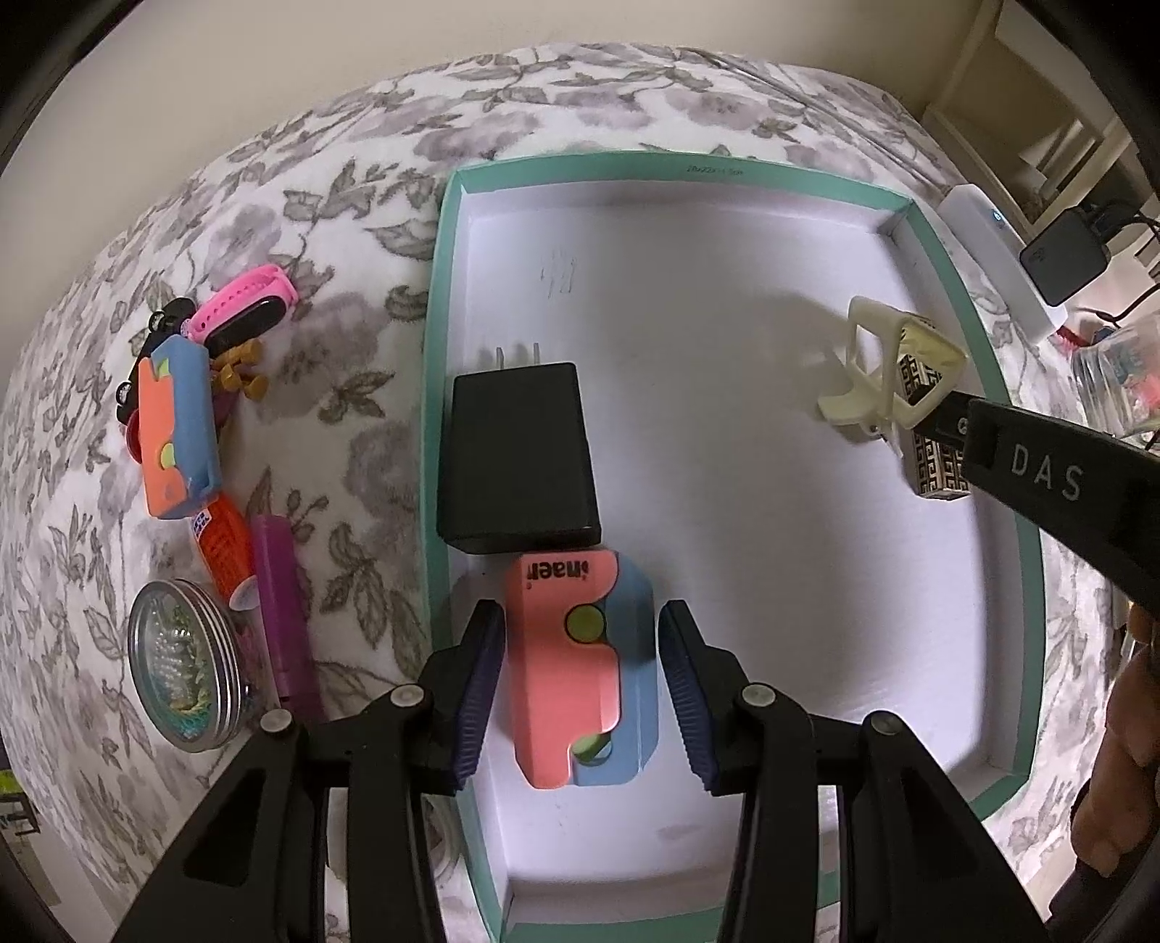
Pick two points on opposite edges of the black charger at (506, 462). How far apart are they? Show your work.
Physical size ≈ 4.2 cm
Edge pixels: (438, 470), (589, 454)
Size in the image = √((589 − 438)² + (470 − 454)²) = 152 px
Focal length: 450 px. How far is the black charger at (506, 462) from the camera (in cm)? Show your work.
Depth = focal length × physical size ÷ size in the image = 450 × 4.2 ÷ 152 = 12.4 cm
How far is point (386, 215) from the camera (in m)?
0.174
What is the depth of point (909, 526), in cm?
13.8
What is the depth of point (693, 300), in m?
0.157
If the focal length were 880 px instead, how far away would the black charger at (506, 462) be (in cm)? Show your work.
Depth = focal length × physical size ÷ size in the image = 880 × 4.2 ÷ 152 = 24.3 cm
